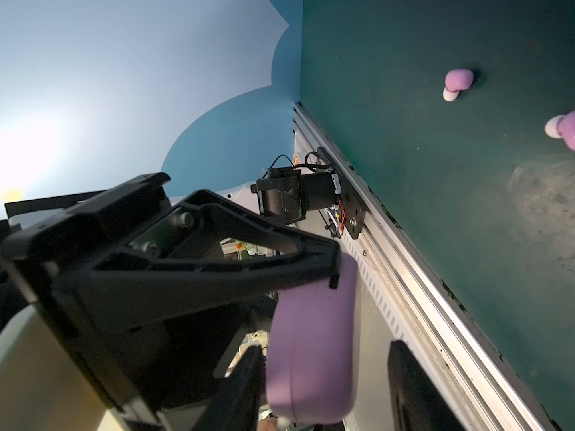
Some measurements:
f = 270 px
Between the point at 509,318 and the point at 76,174, the one more in the foreground is the point at 509,318.
Between the point at 528,85 and the point at 492,380, the one more in the foreground is the point at 528,85.
Between the white-tipped lilac earbud located at 457,81 and the point at 359,6, the one more in the foreground is the white-tipped lilac earbud located at 457,81.
Between the point at 456,94 and the point at 207,16, the one more in the foreground is the point at 456,94.
